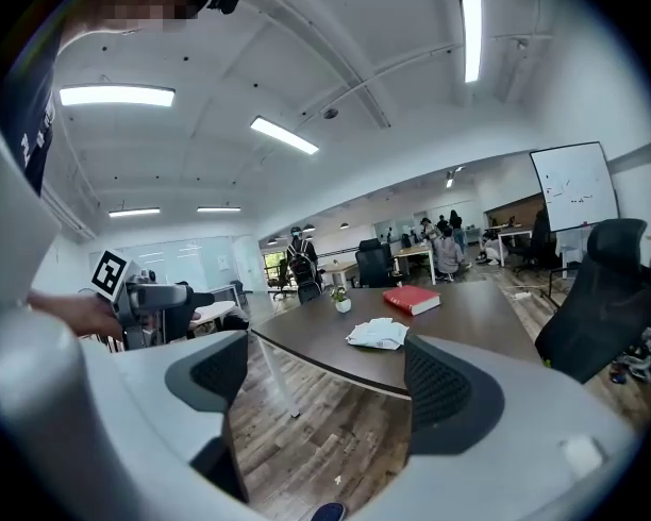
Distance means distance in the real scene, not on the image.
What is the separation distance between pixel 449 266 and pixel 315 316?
318.0 cm

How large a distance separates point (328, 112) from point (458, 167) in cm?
254.5

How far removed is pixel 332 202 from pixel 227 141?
2.780 metres

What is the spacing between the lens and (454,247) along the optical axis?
2699 millimetres

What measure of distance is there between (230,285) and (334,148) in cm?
488.7

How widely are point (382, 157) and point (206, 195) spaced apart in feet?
16.819

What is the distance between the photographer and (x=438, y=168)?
238.0 cm

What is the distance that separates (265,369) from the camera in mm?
1569

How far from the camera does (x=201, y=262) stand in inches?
174.19

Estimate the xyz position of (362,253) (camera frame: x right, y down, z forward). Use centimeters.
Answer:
(60.8, -11.5, 262.3)

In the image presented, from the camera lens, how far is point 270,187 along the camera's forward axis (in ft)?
17.068

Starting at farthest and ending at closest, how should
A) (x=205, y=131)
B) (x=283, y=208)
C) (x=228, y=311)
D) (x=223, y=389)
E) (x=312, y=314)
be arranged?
(x=283, y=208) > (x=205, y=131) > (x=228, y=311) > (x=312, y=314) > (x=223, y=389)

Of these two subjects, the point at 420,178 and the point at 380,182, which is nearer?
the point at 420,178

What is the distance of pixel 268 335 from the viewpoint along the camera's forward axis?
78.0 centimetres

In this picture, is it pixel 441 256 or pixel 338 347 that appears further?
pixel 441 256

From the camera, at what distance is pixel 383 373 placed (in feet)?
1.240

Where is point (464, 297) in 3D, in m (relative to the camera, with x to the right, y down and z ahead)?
(0.685, 0.184, 0.640)

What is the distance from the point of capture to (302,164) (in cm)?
419.6

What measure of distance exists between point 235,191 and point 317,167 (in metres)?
2.912

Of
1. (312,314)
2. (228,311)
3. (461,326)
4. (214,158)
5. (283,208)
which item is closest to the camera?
(461,326)

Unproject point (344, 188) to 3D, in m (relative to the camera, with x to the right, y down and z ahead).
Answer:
(0.445, -1.719, 3.637)

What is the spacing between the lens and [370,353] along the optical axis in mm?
483

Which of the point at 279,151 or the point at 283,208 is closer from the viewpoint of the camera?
the point at 279,151
